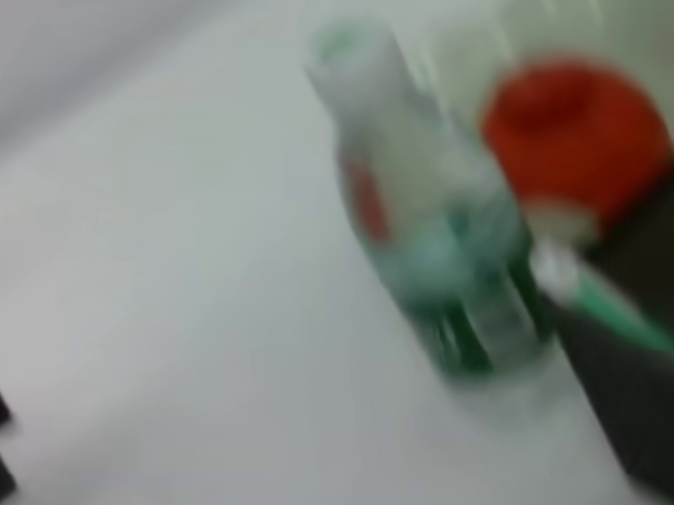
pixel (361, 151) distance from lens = 402 mm
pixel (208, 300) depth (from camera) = 640 mm
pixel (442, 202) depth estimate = 402 mm
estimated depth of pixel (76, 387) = 632 mm
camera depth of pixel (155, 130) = 831 mm
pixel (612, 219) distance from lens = 376 mm
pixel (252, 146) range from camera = 754 mm
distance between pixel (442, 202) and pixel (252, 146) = 367 mm
